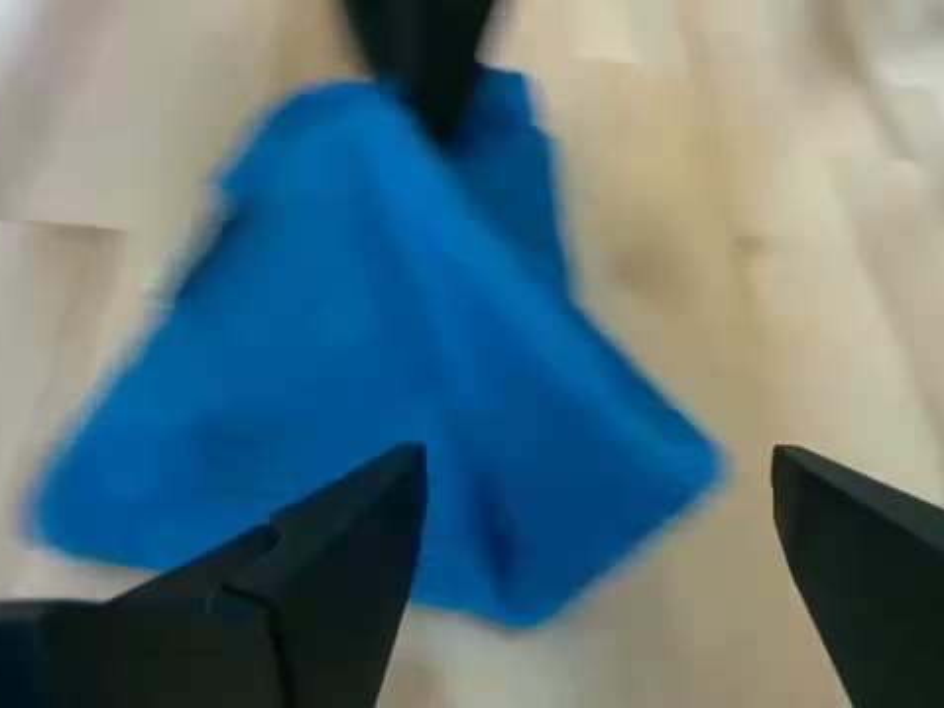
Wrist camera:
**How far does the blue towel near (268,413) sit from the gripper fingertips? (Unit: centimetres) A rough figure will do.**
8 centimetres

